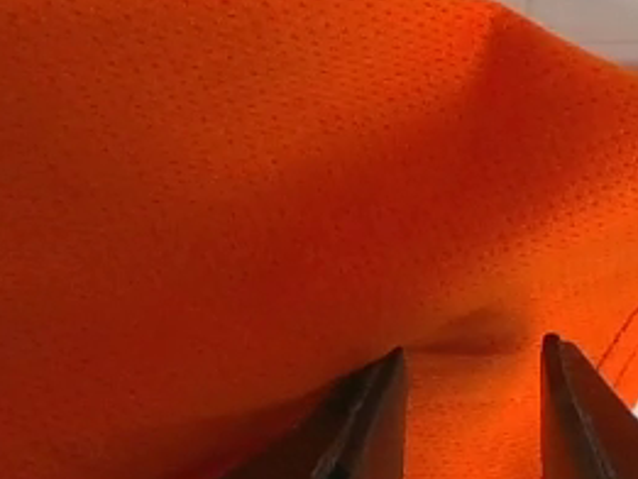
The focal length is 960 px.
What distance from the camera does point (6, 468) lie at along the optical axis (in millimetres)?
124

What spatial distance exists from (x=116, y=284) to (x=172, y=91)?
0.080ft

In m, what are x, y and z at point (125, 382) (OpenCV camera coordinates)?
(-0.023, 0.018, 0.122)

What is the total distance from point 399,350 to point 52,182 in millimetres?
54

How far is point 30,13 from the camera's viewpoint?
95 mm

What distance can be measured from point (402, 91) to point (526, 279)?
0.037 m

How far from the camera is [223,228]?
115 millimetres

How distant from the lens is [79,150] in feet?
0.342

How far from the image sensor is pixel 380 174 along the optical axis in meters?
0.119

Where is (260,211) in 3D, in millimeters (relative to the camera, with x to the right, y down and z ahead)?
(-7, -3, 115)

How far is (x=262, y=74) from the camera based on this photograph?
0.106 m

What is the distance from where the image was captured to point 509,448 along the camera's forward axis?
158 millimetres

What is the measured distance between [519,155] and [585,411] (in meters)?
0.033

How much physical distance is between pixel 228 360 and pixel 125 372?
0.012m

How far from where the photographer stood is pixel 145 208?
110 mm

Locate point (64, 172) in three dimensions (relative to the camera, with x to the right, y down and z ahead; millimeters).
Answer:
(-26, -7, 105)

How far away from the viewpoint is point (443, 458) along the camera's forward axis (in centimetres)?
15.4
